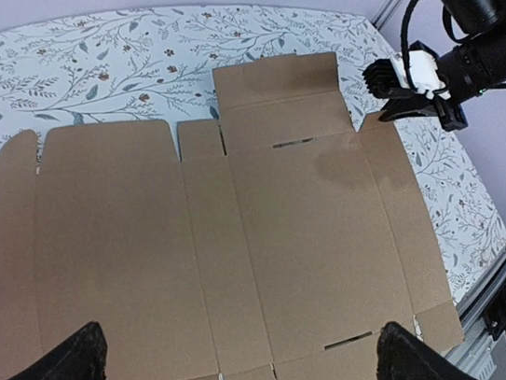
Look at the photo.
Q1. Because of the slit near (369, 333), which side of the frame is the safe lane, left or right?
A1. left

Q2. Would pushing the slit toward the gripper mean moving it leftward in the camera's view?
A2. yes

